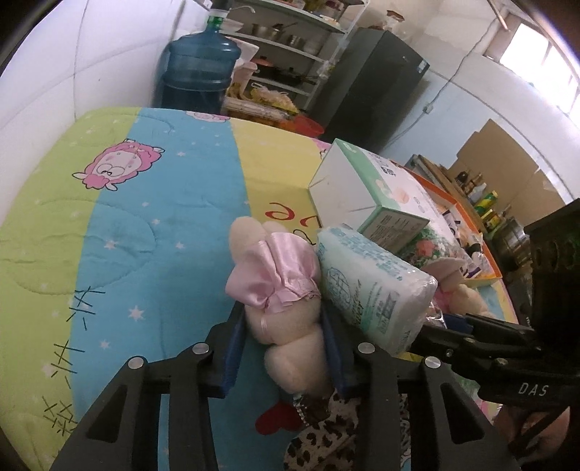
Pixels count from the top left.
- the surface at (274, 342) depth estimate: 10 centimeters
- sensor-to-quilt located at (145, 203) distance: 14 centimeters
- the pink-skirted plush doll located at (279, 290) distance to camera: 10 centimeters
